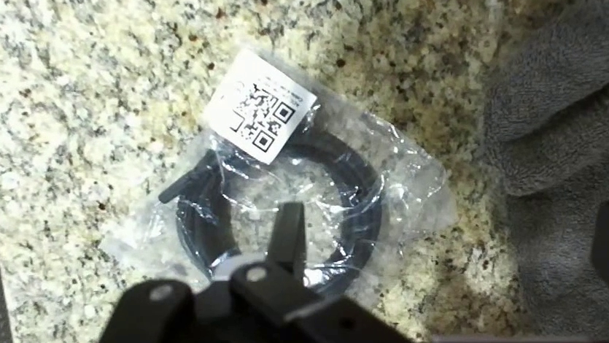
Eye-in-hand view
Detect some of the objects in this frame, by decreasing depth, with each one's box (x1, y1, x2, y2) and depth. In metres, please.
- coiled black cable: [158, 129, 382, 295], 0.340 m
- clear plastic bag: [101, 51, 456, 303], 0.330 m

